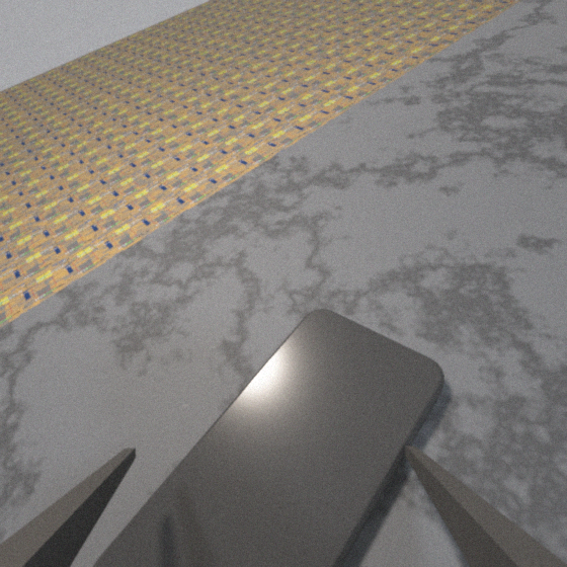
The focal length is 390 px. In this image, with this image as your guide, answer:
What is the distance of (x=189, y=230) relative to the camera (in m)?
0.288

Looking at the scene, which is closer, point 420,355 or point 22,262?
point 420,355

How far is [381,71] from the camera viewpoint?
7.060 ft

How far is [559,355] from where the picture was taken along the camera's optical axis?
6.74 inches

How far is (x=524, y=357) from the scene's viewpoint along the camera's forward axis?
0.174m

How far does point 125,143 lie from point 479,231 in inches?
92.57

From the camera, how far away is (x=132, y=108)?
2.553 metres

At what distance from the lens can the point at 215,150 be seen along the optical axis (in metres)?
1.938

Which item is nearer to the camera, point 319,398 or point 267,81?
point 319,398

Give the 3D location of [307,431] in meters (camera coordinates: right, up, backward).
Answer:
(0.010, -0.061, -0.163)

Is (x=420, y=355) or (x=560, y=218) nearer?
(x=420, y=355)

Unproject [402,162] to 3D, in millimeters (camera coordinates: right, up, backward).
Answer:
(87, 89, -290)

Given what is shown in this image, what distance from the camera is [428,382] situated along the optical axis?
16.7 cm

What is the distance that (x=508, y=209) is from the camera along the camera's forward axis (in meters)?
0.236

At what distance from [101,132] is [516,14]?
97.31 inches

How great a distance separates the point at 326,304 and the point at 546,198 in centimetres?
14.8

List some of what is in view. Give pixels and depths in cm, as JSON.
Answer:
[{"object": "phone", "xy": [291, 457], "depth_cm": 15.8}]

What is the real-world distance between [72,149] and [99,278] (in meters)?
2.452
